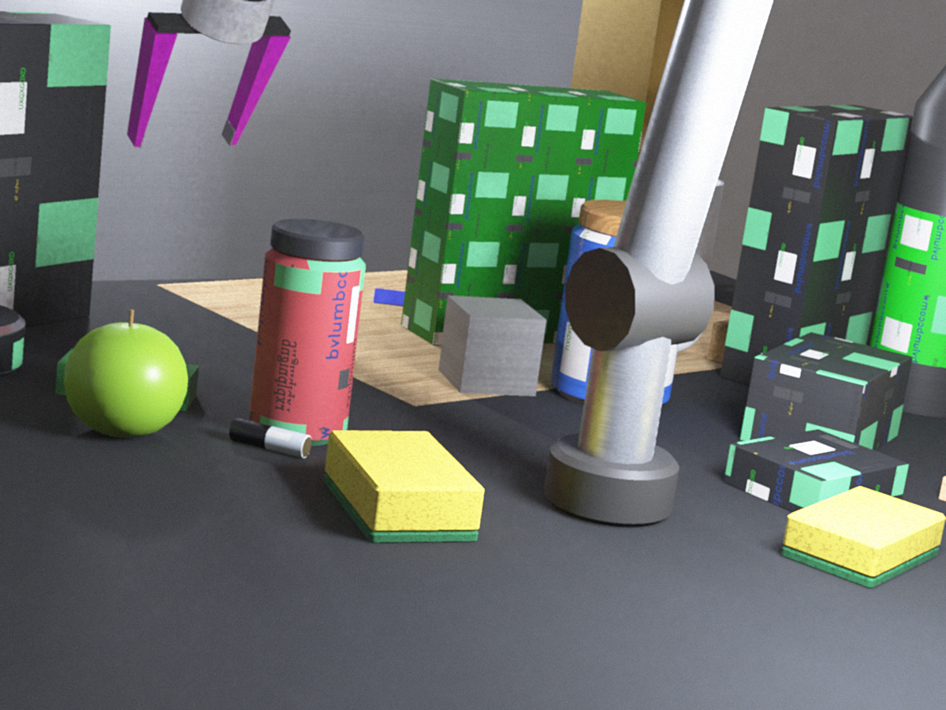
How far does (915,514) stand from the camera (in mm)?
1036

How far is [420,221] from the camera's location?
1.390 meters

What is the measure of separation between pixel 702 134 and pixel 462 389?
35.0 centimetres

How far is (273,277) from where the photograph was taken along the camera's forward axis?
1.074 meters

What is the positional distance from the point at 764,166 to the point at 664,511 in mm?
404

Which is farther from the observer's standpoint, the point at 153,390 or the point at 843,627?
the point at 153,390

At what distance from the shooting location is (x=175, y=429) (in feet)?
3.597

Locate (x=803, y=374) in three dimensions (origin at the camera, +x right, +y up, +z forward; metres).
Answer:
(0.226, -0.013, 1.200)

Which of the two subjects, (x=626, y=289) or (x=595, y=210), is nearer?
(x=626, y=289)

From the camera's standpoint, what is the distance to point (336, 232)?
1082 millimetres

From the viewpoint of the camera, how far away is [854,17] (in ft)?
12.298

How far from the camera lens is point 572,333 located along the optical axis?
1260 millimetres

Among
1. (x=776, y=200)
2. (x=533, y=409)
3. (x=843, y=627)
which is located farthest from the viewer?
(x=776, y=200)

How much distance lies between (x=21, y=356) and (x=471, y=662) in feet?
1.575

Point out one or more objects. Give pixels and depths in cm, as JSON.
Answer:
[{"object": "box", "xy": [510, 192], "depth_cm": 136.9}]

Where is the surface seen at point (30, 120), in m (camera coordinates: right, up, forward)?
(-0.310, 0.164, 1.230)

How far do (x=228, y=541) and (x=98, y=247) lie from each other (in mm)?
885

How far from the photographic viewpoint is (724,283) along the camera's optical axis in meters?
1.759
